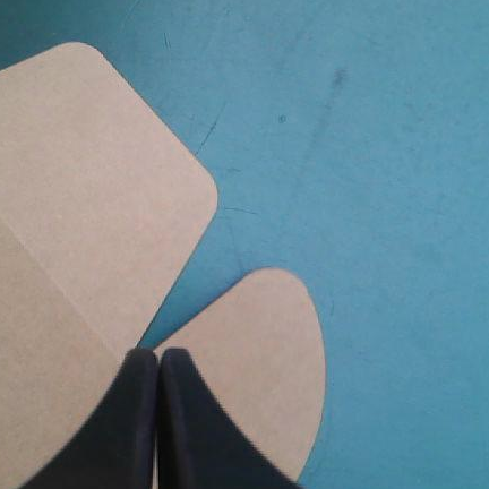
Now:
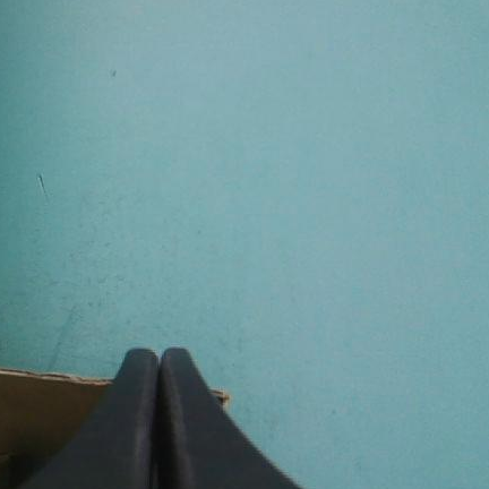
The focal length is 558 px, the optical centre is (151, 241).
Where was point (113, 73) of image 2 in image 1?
out of view
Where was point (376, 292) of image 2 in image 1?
out of view
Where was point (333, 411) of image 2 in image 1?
out of view
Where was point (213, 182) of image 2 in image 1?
out of view
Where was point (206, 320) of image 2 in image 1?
[481, 23]
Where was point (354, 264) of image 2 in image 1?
out of view
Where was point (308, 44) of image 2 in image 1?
out of view
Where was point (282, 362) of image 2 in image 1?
out of view
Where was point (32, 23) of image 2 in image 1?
out of view
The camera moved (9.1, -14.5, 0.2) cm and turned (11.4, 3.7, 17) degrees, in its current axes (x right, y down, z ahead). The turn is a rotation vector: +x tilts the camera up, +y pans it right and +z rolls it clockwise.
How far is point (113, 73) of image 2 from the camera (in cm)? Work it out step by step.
Same point in image 1: out of view, so can't triangulate
Depth by eye ≈ 38.8 cm
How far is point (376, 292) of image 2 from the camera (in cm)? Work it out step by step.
Same point in image 1: out of view, so can't triangulate
Depth by eye ≈ 33.3 cm
